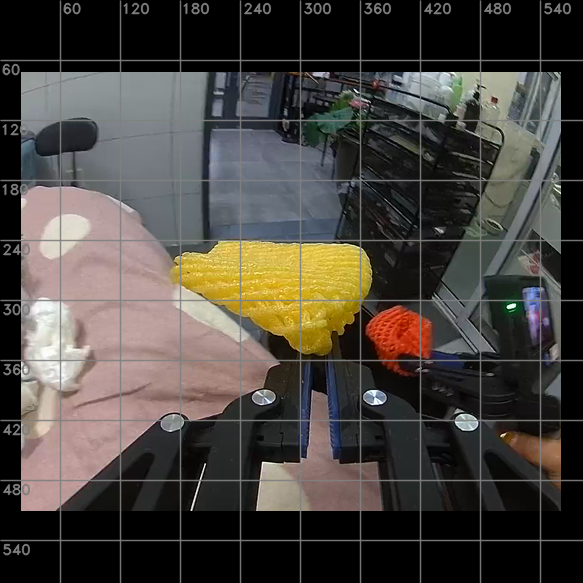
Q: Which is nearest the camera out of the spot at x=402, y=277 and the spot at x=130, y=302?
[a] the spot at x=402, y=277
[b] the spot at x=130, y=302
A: b
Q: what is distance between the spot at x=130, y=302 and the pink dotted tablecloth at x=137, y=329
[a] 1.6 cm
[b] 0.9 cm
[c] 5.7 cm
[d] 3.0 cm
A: d
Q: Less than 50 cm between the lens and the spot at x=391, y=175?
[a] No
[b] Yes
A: a
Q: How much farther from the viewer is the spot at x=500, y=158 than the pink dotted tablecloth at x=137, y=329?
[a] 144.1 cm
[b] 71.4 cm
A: a
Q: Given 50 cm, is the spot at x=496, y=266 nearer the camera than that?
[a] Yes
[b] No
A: b
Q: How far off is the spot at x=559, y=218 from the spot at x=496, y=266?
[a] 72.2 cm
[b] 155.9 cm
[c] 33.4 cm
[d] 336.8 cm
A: c
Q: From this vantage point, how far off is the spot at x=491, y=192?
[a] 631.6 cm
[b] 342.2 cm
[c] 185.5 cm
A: c
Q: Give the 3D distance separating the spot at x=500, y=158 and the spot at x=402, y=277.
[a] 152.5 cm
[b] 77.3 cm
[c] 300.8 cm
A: a
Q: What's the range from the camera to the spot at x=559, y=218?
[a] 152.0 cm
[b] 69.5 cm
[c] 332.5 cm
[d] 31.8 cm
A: b
